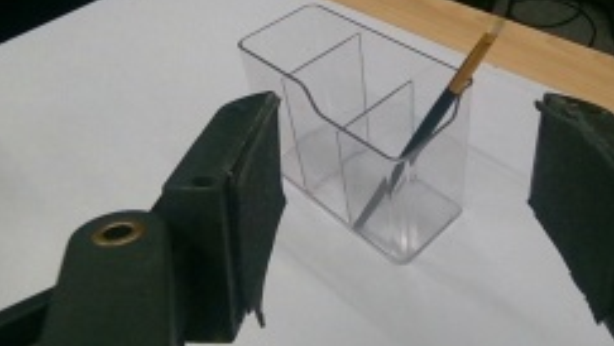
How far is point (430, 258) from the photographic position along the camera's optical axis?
32.0cm

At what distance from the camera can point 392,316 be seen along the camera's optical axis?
0.984 ft

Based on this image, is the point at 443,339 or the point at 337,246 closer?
the point at 443,339

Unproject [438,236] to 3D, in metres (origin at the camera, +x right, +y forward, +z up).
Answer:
(0.080, 0.330, -0.038)

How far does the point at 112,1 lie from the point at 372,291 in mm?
456

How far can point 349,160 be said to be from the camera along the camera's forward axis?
0.955 ft

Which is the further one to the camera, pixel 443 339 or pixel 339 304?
pixel 339 304

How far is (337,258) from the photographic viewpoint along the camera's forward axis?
0.331 meters

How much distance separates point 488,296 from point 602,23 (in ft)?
5.462

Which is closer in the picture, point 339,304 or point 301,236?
point 339,304

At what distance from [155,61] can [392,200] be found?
312 millimetres

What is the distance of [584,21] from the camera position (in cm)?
165.4

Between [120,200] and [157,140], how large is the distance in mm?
61

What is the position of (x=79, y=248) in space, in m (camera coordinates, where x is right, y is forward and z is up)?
(-0.027, 0.071, -0.009)

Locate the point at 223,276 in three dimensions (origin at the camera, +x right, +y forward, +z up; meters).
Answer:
(-0.011, 0.078, -0.014)

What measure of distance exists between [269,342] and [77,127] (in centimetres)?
25.6

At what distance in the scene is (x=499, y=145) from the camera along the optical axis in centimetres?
37.3

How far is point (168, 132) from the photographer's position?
43.6 centimetres

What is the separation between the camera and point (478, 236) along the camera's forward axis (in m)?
0.325

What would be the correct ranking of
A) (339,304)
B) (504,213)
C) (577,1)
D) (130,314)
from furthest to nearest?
(577,1), (504,213), (339,304), (130,314)

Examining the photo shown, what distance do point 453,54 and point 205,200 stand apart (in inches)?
16.55

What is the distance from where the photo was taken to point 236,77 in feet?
1.564

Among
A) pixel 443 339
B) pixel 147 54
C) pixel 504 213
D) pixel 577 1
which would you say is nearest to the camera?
pixel 443 339
